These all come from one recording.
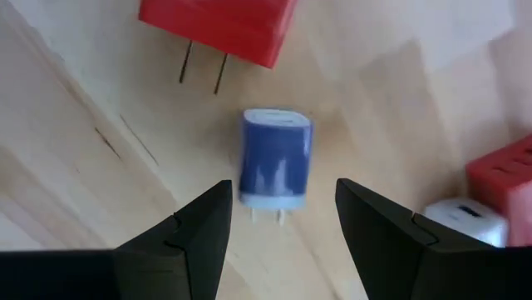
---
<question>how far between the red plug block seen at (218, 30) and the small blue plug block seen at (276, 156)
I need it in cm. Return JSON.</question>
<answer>{"result_cm": 4.7}</answer>
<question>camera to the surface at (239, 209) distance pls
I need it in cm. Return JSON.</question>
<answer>{"result_cm": 14.0}</answer>
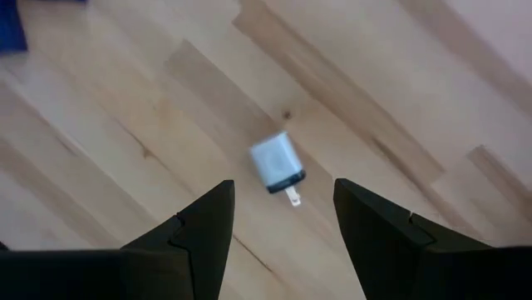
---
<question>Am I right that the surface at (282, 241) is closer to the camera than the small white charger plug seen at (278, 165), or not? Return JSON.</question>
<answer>{"result": false}</answer>
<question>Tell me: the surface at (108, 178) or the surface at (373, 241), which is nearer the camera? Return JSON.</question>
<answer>{"result": "surface at (373, 241)"}</answer>
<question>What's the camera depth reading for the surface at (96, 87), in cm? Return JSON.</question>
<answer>{"result_cm": 21.6}</answer>
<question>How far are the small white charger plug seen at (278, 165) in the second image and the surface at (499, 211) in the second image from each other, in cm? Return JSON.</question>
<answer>{"result_cm": 16.1}</answer>
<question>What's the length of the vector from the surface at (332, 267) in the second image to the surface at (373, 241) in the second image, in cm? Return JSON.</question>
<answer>{"result_cm": 16.0}</answer>
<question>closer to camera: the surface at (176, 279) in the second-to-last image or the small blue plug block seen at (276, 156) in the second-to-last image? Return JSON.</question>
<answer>{"result": "surface at (176, 279) in the second-to-last image"}</answer>
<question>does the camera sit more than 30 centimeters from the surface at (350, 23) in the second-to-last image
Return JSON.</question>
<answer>{"result": false}</answer>
